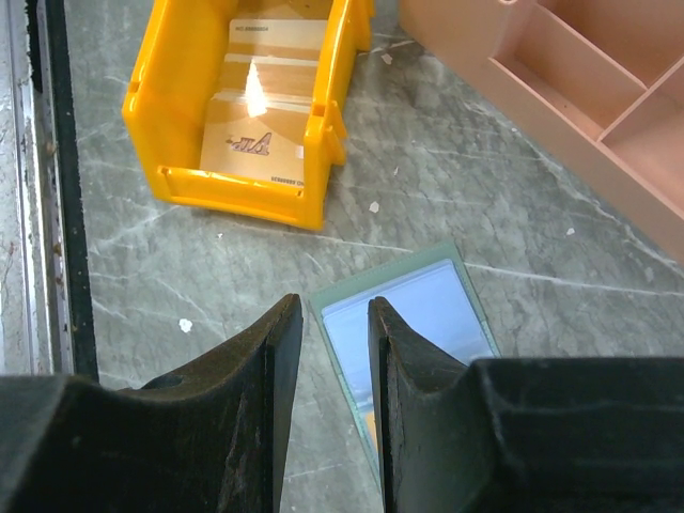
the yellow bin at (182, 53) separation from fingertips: 8.4 in
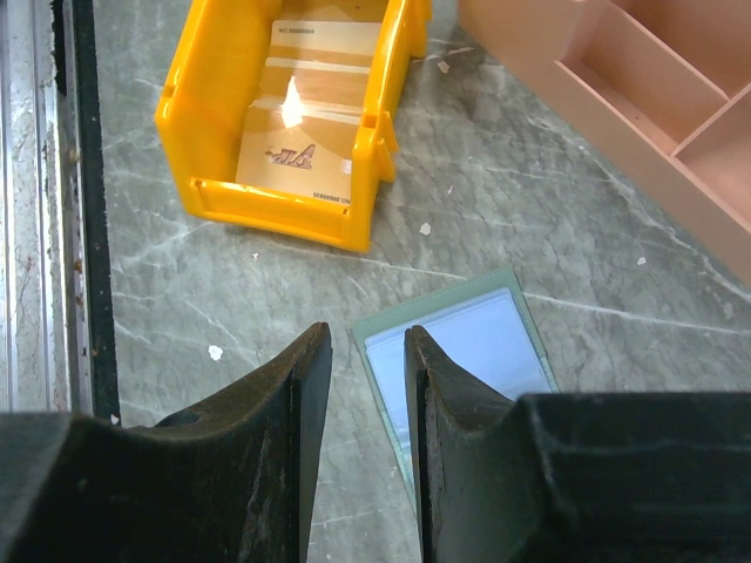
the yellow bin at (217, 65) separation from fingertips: 8.1 in
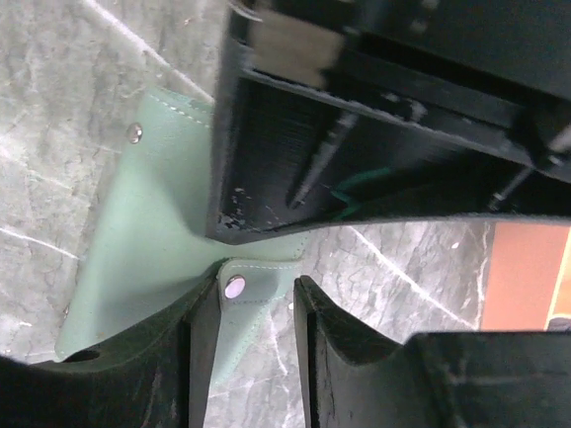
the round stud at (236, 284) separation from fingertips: 0.4 in
